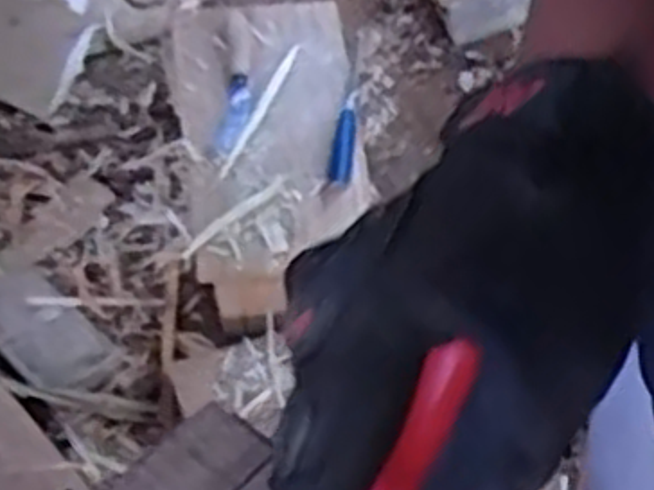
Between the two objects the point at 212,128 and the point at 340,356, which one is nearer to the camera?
the point at 340,356

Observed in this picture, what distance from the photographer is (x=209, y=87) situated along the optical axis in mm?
1361

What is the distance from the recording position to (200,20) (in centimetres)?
141.2

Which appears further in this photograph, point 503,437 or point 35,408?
point 35,408

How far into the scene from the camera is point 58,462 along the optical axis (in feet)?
4.06

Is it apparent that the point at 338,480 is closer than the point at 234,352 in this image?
Yes

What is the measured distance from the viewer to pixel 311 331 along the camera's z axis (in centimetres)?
31.7

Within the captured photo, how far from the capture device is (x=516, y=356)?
0.31m

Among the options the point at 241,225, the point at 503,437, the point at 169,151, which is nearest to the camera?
the point at 503,437

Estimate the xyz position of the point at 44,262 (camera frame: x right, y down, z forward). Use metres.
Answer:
(-0.322, 0.021, 1.396)

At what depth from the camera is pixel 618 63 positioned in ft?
1.15

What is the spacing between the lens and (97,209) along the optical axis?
1442 mm

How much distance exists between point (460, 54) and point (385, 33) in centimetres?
10.1

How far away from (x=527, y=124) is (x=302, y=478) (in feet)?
0.38

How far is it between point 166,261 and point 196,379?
18.2 centimetres

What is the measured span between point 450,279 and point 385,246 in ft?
0.06

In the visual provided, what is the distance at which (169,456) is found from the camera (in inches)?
21.32

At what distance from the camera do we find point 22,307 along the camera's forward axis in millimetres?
1346

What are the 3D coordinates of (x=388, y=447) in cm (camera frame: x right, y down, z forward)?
(1.6, 5.4, 32.0)

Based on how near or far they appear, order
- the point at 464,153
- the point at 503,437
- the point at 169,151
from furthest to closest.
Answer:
1. the point at 169,151
2. the point at 464,153
3. the point at 503,437

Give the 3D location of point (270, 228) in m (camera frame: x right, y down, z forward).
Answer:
(-0.058, -0.016, 1.255)

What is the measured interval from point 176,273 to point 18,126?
30.1cm
